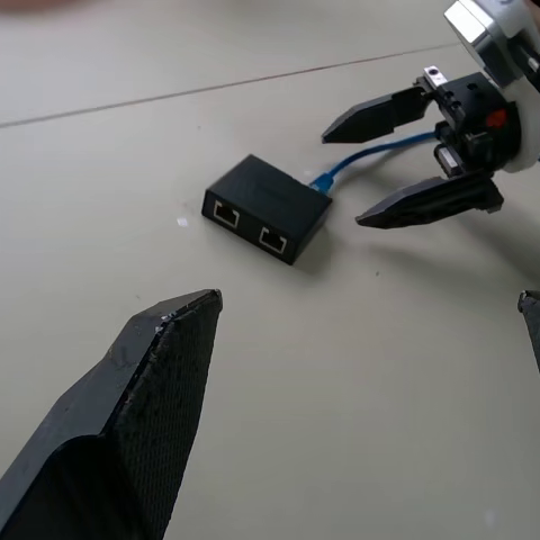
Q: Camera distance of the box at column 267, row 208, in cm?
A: 22.3 centimeters
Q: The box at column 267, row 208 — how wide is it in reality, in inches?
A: 2.2 inches
